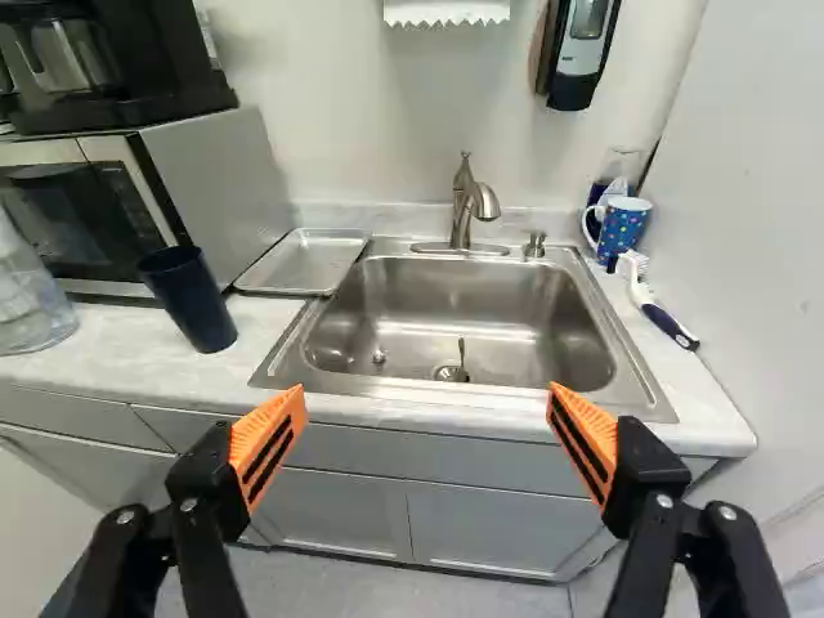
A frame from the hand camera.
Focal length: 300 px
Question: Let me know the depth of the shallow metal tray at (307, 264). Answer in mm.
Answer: Approximately 720 millimetres.

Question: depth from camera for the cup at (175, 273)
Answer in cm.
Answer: About 40.1 centimetres from the camera.

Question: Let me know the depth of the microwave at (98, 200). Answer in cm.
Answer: About 45.4 centimetres from the camera.

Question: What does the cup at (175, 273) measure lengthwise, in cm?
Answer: I'd say 16.9 centimetres.

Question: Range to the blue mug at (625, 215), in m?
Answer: Depth: 0.607 metres.

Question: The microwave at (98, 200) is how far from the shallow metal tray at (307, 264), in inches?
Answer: Just about 13.9 inches.

